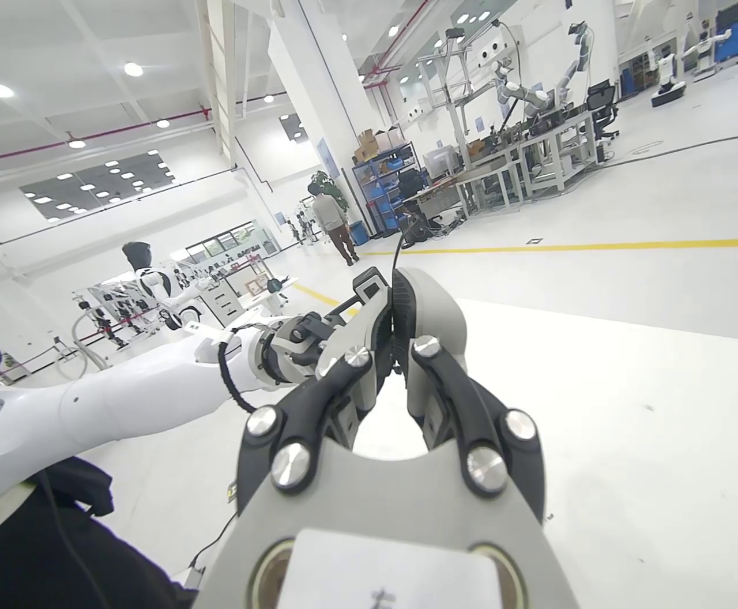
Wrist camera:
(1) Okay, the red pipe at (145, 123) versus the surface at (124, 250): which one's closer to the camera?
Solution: Comparing the red pipe at (145, 123) with the surface at (124, 250), the nearer to the camera is the surface at (124, 250).
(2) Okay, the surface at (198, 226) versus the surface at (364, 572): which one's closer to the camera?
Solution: Comparing the surface at (198, 226) with the surface at (364, 572), the nearer to the camera is the surface at (364, 572).
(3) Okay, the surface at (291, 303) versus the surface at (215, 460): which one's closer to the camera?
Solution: Comparing the surface at (291, 303) with the surface at (215, 460), the nearer to the camera is the surface at (215, 460).
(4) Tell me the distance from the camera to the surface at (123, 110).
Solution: In camera coordinates, the surface at (123, 110) has a depth of 5.16 m.
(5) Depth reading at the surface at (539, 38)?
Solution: The z-distance from the camera to the surface at (539, 38) is 4.74 m.
